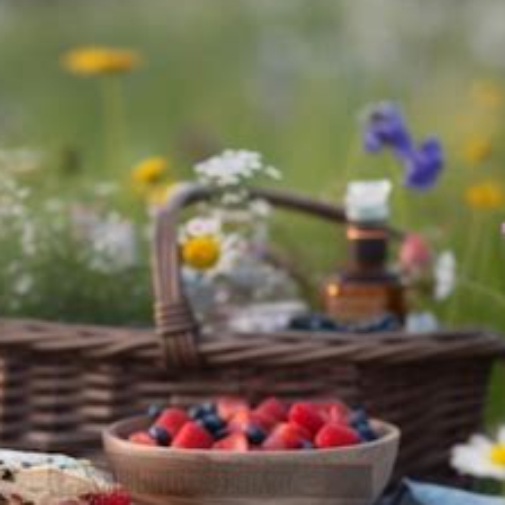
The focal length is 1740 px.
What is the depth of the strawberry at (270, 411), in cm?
294.5
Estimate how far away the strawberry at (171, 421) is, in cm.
289.3
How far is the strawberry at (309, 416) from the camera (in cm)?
288.5
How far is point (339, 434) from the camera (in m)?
2.805
